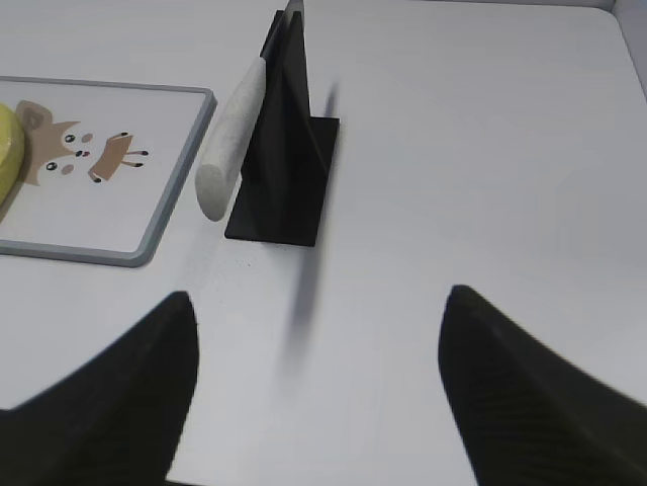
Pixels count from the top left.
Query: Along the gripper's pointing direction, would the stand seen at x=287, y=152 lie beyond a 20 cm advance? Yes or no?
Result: Yes.
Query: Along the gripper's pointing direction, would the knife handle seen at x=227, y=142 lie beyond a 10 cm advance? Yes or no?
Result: Yes.
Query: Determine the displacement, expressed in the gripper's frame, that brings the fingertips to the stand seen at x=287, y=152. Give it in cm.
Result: left 2.2; down 4.4; forward 30.5
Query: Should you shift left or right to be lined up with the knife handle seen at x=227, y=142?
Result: left
